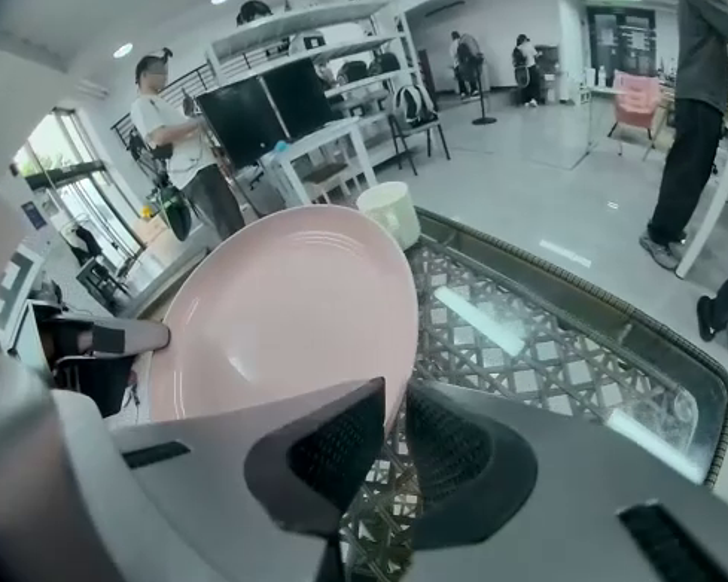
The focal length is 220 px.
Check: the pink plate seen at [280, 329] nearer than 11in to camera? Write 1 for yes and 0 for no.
1
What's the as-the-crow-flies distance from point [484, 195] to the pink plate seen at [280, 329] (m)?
Estimated: 1.746m.
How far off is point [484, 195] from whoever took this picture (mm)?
Looks like 1430mm.
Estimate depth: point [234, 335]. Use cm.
Around 18.1cm.
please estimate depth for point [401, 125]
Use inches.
Around 67.9in.
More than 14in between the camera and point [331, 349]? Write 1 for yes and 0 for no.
0
